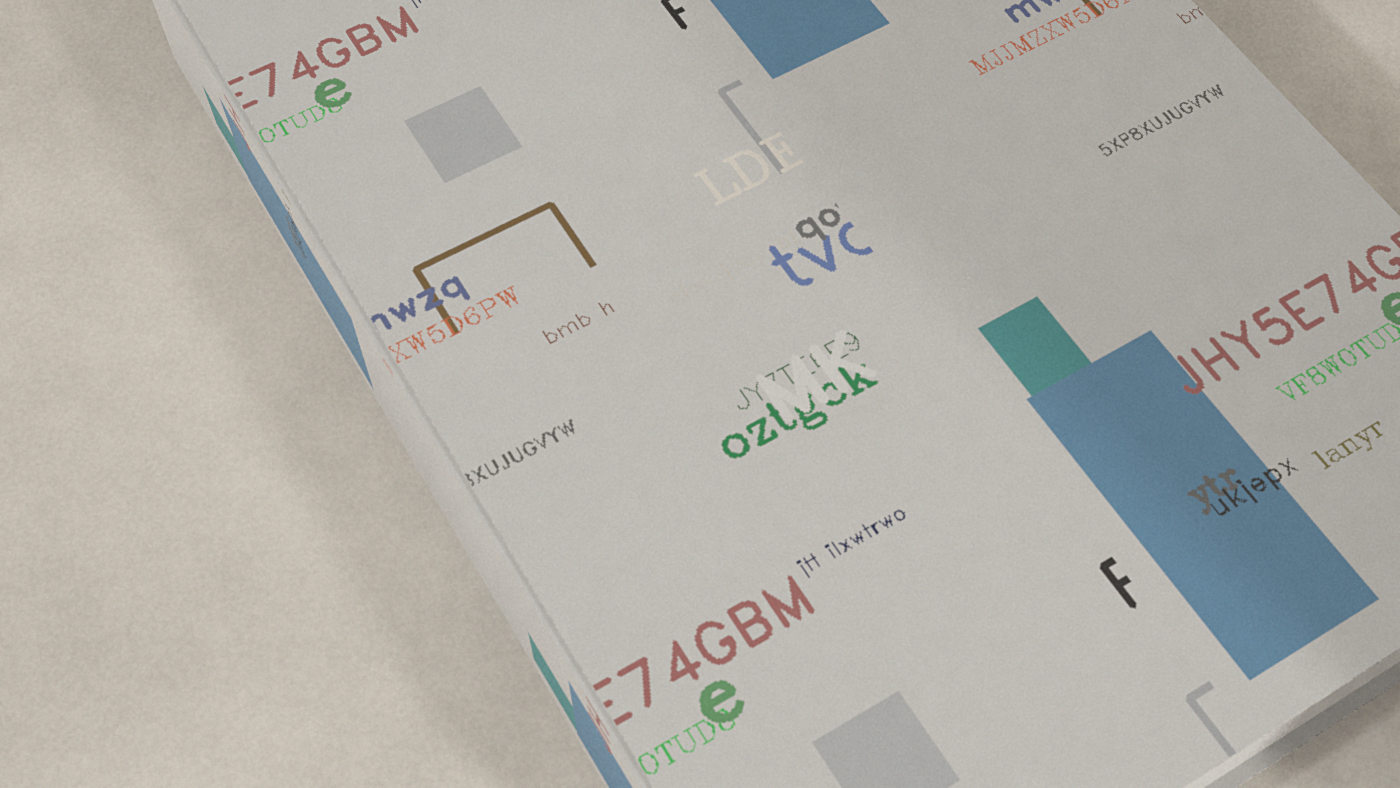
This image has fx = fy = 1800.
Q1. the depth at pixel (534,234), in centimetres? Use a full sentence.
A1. In this image, the depth of pixel (534,234) is roughly 22.9 cm.

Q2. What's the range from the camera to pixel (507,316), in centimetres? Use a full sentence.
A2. The distance from the camera to pixel (507,316) is 22.3 cm.

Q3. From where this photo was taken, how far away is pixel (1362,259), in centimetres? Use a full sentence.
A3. From where the picture was taken, pixel (1362,259) is about 22.8 cm away.

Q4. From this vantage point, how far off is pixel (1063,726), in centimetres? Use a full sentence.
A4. The distance between the lens and pixel (1063,726) is 19.8 cm.

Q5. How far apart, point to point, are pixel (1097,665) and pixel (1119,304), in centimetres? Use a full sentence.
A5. The direct distance between pixel (1097,665) and pixel (1119,304) works out to 4.8 cm.

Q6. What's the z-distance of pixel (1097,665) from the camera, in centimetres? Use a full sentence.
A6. Pixel (1097,665) sits 20.1 cm from the camera.

